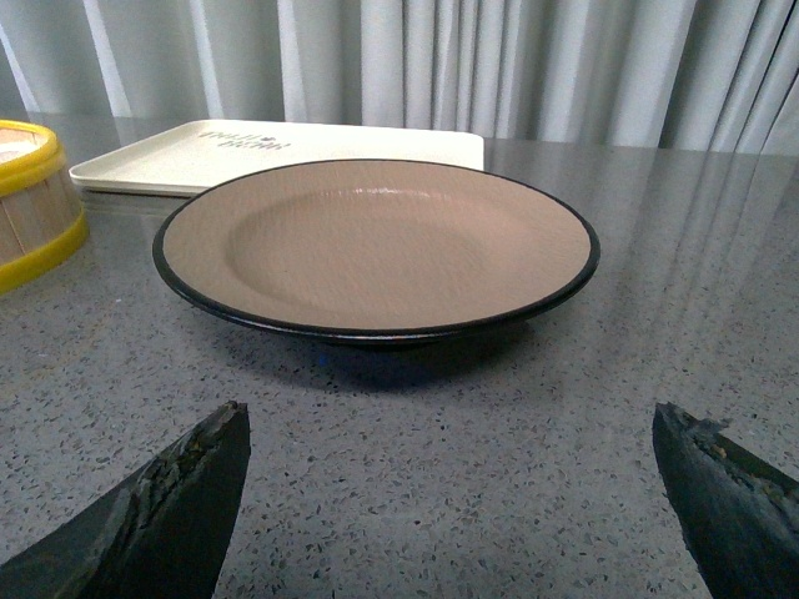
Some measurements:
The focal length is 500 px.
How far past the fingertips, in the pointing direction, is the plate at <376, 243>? About 20.7 cm.
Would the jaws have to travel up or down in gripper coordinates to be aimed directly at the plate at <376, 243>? Down.
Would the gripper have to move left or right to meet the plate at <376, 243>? Left.
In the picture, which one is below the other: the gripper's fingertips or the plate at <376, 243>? The gripper's fingertips.
